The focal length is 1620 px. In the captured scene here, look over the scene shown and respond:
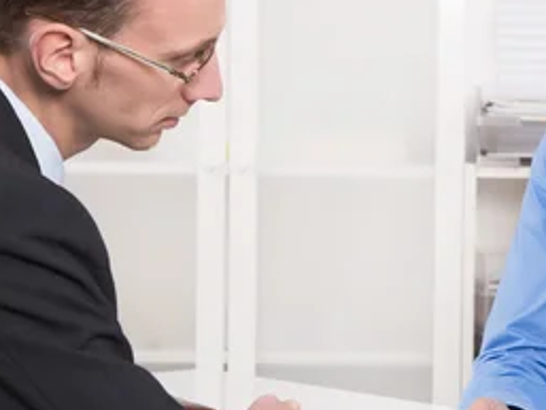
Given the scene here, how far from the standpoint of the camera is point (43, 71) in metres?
1.55

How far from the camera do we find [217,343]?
3.46 m

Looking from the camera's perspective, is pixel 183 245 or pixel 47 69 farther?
pixel 183 245

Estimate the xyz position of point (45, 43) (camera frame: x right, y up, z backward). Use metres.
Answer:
(-0.21, 0.15, -1.53)

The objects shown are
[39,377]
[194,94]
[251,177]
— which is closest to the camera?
[39,377]

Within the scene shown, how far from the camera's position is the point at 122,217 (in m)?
3.57

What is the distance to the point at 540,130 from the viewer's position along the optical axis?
3412mm

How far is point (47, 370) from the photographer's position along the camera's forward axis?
132 cm

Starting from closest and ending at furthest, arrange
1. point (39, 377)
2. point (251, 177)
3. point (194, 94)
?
1. point (39, 377)
2. point (194, 94)
3. point (251, 177)

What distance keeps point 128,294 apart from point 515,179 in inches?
36.1

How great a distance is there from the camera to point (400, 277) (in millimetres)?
3501

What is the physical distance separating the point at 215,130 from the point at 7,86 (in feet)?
6.08

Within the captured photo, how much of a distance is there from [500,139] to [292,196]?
18.3 inches

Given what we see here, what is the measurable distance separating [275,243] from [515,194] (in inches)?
24.4

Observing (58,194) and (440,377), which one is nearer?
(58,194)

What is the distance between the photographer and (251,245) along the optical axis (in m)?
3.43

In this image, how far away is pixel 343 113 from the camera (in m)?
3.49

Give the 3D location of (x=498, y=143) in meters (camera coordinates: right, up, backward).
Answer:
(0.48, 0.13, -3.45)

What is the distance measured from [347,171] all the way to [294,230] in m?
0.18

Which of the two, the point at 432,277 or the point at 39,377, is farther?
the point at 432,277

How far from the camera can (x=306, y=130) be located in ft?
11.4

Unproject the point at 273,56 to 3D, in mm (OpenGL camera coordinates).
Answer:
(0, 318, -3465)

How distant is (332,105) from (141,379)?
2.16 meters
